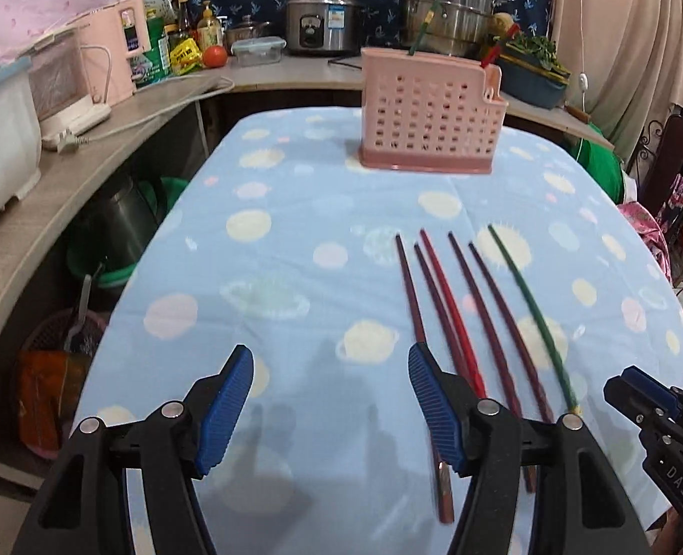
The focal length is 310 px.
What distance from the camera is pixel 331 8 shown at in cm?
61.1

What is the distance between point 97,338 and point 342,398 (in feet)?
1.622

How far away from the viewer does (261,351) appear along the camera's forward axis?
0.204 meters

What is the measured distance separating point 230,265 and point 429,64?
0.292 metres

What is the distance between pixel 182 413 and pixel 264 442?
0.373 feet

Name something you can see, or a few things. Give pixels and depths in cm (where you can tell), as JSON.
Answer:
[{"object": "rice cooker", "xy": [324, 25], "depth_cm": 64.7}, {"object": "steel steamer pot", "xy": [448, 3]}, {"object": "pink perforated utensil holder", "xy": [431, 120], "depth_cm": 31.6}, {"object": "blue dotted tablecloth", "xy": [279, 253], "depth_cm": 26.7}, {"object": "chopsticks", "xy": [467, 352], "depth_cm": 20.4}, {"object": "pink kettle", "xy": [114, 55]}]

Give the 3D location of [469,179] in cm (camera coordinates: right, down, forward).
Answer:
(16.8, -12.6, 36.1)

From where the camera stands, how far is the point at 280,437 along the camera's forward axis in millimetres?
167

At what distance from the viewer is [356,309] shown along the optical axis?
0.758ft

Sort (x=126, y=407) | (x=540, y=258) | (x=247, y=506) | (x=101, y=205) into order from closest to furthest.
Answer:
(x=247, y=506) → (x=126, y=407) → (x=540, y=258) → (x=101, y=205)

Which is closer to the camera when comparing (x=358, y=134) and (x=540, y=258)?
(x=540, y=258)

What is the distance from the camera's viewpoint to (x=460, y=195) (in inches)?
13.17

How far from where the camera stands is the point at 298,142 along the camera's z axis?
1.362 feet

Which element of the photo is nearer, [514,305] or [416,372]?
[416,372]

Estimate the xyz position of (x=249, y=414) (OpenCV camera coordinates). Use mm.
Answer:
(-58, 87, 175)

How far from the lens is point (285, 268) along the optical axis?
256 millimetres

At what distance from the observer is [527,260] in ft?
0.879

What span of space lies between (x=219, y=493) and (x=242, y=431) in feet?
0.145
